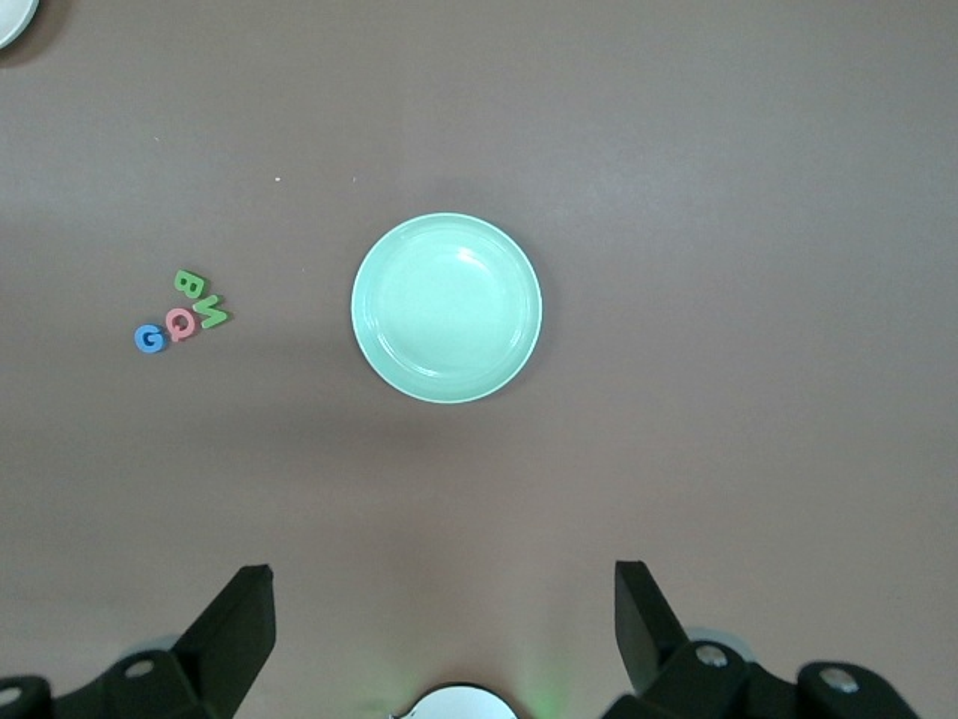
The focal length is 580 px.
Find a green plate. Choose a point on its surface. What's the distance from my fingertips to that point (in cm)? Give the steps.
Where the fingertips would meet: pixel (444, 572), depth ≈ 16.4 cm
Green plate: pixel (446, 298), depth ≈ 62.2 cm
Forward = object depth - fingertip depth = 62.2 - 16.4 = 45.8 cm
Right of the fingertips ≈ -2.7 cm
Down from the fingertips ≈ -12.7 cm
Distance = √(forward² + right² + down²) = √(45.8² + (-2.7)² + (-12.7)²) = 47.6 cm
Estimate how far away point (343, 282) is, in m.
0.63
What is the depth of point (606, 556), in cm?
67.3
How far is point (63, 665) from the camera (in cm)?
72.8
